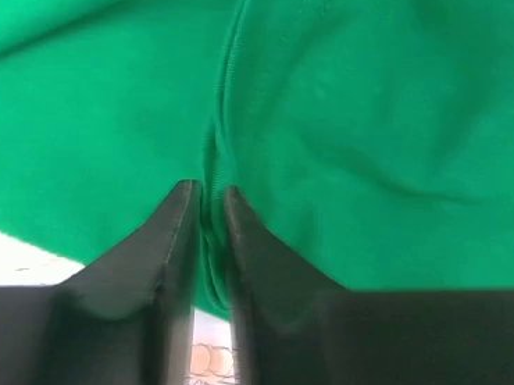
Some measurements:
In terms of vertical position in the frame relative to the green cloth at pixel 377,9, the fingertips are further down.
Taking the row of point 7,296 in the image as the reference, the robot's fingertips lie above it.
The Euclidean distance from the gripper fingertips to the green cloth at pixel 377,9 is 0.071 m.
